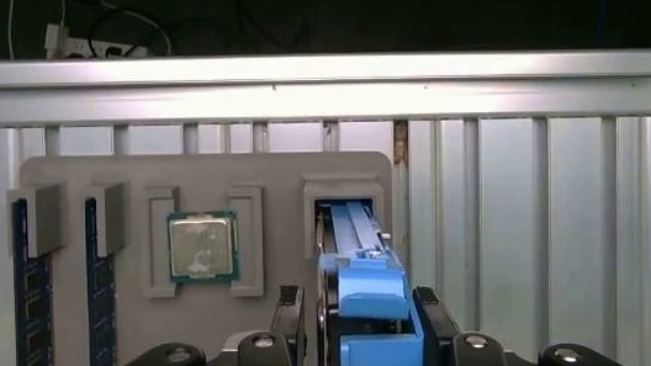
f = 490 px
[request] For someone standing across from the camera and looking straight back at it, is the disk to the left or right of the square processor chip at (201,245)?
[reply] left
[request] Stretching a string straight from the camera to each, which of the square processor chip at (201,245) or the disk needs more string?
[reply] the square processor chip
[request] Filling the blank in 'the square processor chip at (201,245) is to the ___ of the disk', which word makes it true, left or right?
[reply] left
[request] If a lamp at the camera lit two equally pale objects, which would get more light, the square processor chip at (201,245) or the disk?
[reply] the disk
